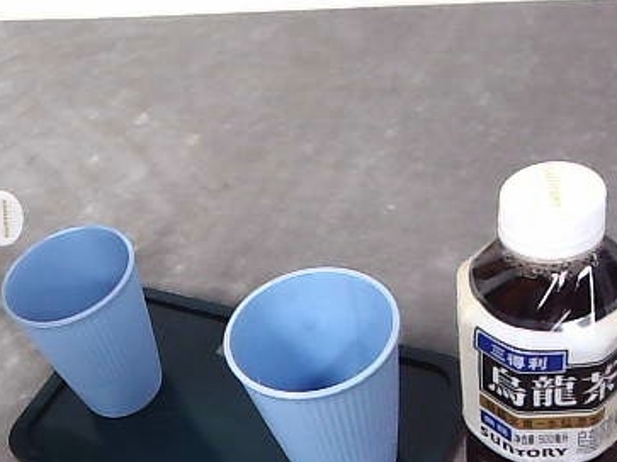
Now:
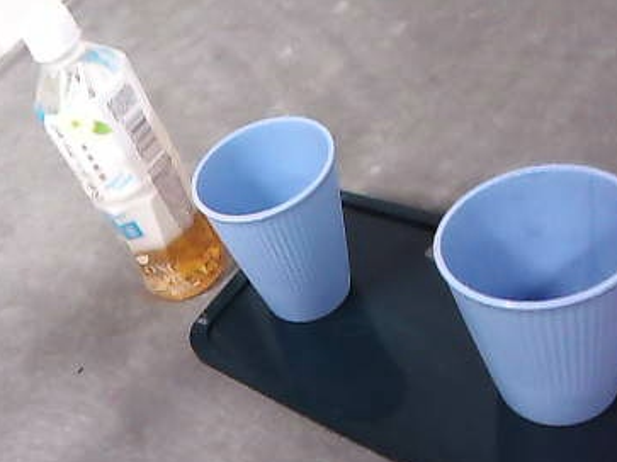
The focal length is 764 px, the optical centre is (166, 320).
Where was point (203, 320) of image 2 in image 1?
[22, 422]
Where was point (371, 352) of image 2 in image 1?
[184, 442]
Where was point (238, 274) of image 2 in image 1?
[54, 375]
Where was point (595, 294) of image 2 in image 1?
[362, 380]
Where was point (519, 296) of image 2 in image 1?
[302, 386]
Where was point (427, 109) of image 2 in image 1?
[222, 212]
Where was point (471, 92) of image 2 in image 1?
[258, 197]
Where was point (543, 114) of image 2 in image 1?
[318, 216]
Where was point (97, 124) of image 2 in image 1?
out of view
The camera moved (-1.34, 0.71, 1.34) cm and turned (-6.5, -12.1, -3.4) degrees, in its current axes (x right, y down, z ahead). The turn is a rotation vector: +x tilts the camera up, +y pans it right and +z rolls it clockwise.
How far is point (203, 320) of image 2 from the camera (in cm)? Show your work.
Match in image 1: (22, 422)
Lens distortion: small
Corrected for the turn = (22, 422) rotated by (6.5, 12.1, 3.4) degrees = (183, 330)
Disparity in x = 183 - 203 = -20 px
Pixels from centre = 183 - 166 = 17 px
Depth = (focal length * move right - pixels from centre * move ahead) / disparity = (764 * (-1.34) - 17 * 1.34) / (-20) = (-1023.76 - 22.78) / (-20) = -1046.54 / (-20) = 52.3 cm
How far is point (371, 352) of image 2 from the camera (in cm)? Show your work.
Match in image 1: (184, 442)
Lens distortion: small
Corrected for the turn = (184, 442) rotated by (6.5, 12.1, 3.4) degrees = (343, 362)
Disparity in x = 343 - 371 = -28 px
Pixels from centre = 343 - 166 = 177 px
Depth = (focal length * move right - pixels from centre * move ahead) / disparity = (764 * (-1.34) - 177 * 1.34) / (-28) = (-1023.76 - 237.18) / (-28) = -1260.94 / (-28) = 45.0 cm
